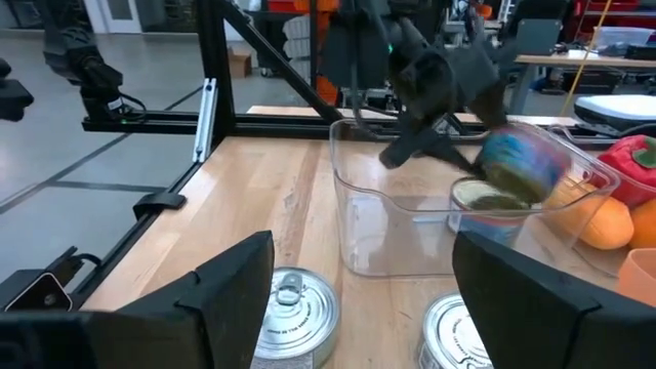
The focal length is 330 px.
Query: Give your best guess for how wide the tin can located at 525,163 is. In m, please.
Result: 0.079 m
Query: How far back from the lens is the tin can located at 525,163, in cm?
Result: 32.1 cm
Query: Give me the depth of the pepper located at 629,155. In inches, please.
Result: 13.7 in
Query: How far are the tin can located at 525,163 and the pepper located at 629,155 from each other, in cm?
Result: 12.9 cm
